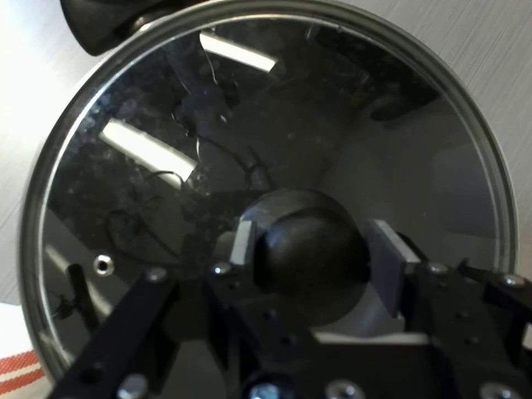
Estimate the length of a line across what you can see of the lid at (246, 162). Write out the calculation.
Real size ≈ 23.3 cm
Edges: (23, 216), (476, 108)
Size in the image = √((476 − 23)² + (216 − 108)²) = 466 px
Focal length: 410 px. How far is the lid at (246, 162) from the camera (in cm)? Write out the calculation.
Depth = focal length × real size / size in the image = 410 × 23.3 / 466 = 20.5 cm
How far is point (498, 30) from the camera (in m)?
0.349
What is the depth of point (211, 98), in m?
0.200
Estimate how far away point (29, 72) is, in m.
0.312
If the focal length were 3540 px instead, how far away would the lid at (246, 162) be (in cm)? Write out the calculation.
Depth = focal length × real size / size in the image = 3540 × 23.3 / 466 = 177.0 cm
